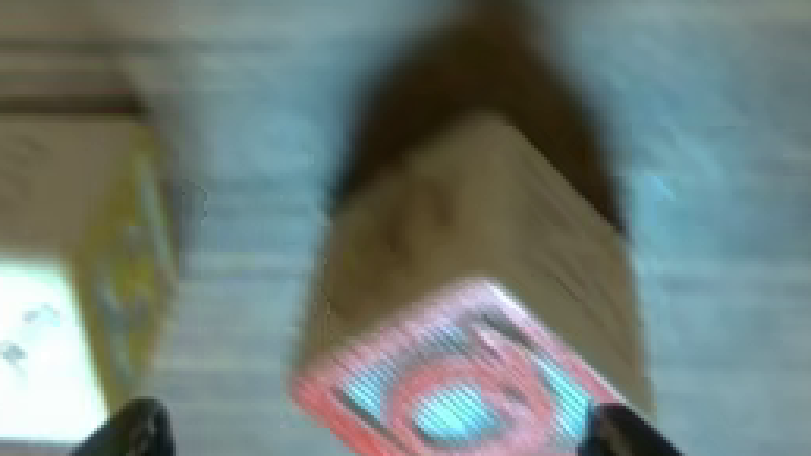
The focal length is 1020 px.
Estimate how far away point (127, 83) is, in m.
0.13
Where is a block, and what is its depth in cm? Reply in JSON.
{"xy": [476, 338], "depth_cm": 10.7}
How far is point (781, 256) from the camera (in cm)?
13.4
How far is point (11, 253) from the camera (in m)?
0.11
